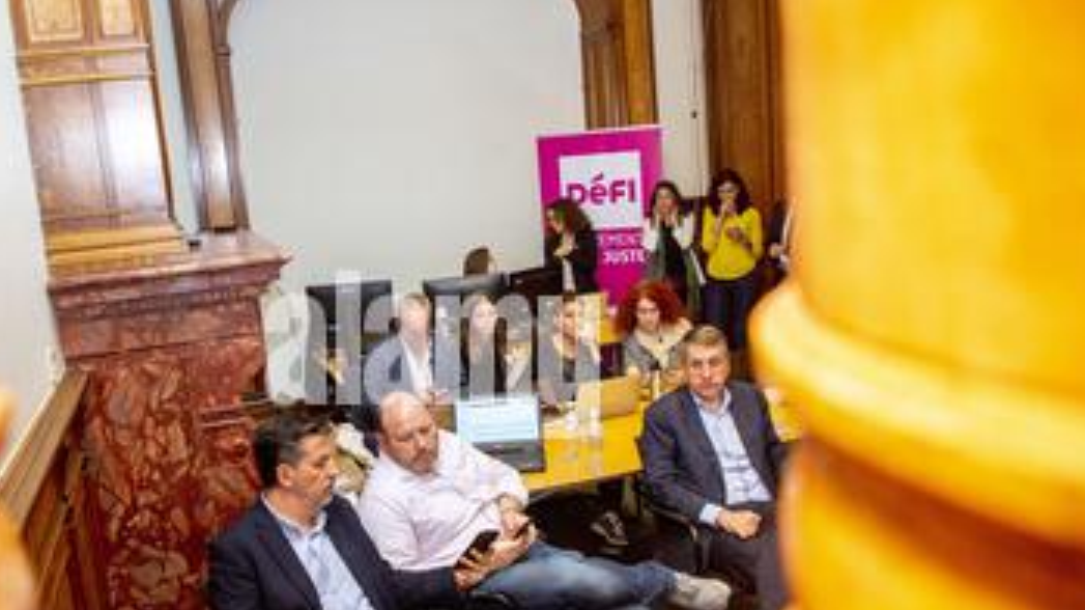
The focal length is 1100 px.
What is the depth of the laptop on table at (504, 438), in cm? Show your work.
Endpoints: (454, 431), (542, 431)
Actual size: about 33.9 cm
Apparent size = 542 - 454 = 88 px
Depth = focal length * actual size / apparent size = 1100 * 33.9 / 88 = 423.8 cm
